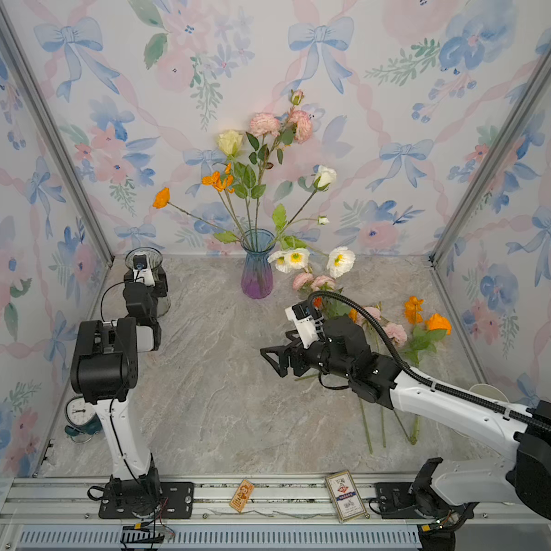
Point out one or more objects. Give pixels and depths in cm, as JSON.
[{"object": "blue purple glass vase", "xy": [257, 278], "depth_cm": 108.8}, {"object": "yellow rose stem", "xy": [230, 143], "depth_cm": 89.2}, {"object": "pink rose stem", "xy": [267, 137], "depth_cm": 91.4}, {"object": "white rose bud stem", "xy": [324, 177], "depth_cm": 83.1}, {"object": "small white flower spray", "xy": [295, 253], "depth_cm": 68.6}, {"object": "small orange tag", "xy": [244, 489], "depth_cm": 76.4}]
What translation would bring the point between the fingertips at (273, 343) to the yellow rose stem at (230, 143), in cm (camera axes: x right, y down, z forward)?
-10.5, -50.3, 10.6
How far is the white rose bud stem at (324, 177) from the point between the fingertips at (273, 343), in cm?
41.9
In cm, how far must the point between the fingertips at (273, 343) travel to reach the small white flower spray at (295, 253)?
22.1
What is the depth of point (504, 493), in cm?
50.8
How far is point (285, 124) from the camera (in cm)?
88.4
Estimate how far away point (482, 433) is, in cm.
47.2
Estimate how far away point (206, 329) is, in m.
1.046
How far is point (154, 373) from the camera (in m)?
0.955
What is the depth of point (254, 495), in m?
0.776
